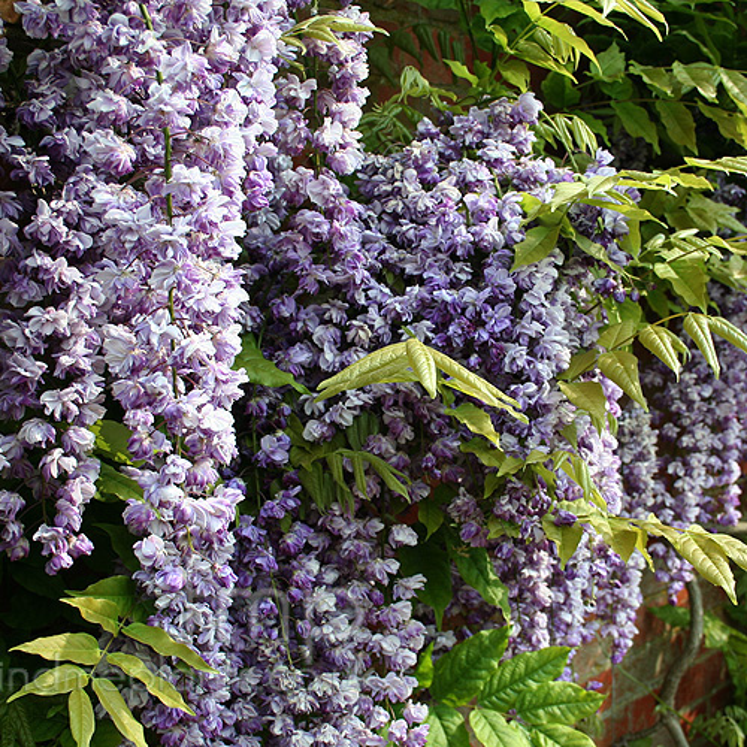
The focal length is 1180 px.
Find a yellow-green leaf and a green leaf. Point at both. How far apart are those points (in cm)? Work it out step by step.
Yellow-green leaf: pixel (64, 649), depth ~ 73.8 cm
Green leaf: pixel (475, 384), depth ~ 78.5 cm
Difference across the image ~ 30.8 cm
Depth difference = 78.5 - 73.8 = 4.7 cm
Straight-line distance = sqrt(difference across the image**2 + depth difference**2) = sqrt(30.8**2 + 4.7**2) = 31.2 cm
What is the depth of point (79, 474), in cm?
73.8
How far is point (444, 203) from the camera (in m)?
0.951
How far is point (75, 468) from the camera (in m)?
0.736
